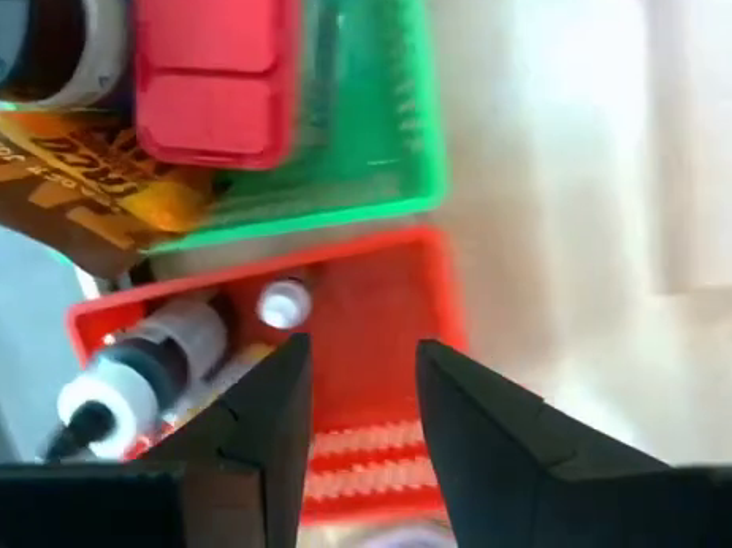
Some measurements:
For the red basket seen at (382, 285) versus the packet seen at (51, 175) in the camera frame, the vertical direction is down.
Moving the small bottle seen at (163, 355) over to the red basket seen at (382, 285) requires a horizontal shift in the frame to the right.
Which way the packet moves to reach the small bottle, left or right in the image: right.
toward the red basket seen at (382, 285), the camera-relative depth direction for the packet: farther
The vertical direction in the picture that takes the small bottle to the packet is up.
